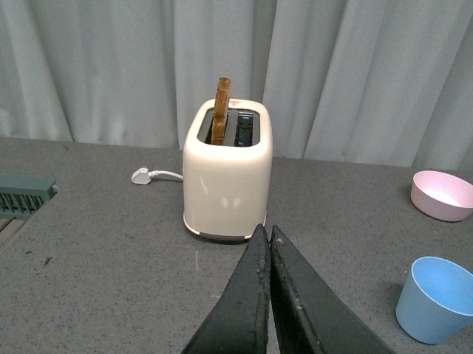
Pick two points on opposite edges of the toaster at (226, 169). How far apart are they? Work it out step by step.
Physical span ≈ 12.3 cm
Edge pixels: (182, 169), (270, 169)
Apparent span = 270 - 182 = 88 px
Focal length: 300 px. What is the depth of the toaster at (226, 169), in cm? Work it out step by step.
Distance from the camera = focal length · physical span / apparent span = 300 · 12.3 / 88 = 41.9 cm
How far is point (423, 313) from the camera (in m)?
0.325
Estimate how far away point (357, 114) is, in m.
0.639
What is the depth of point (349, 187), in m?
0.622
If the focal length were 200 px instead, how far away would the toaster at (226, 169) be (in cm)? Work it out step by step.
Distance from the camera = focal length · physical span / apparent span = 200 · 12.3 / 88 = 28.0 cm
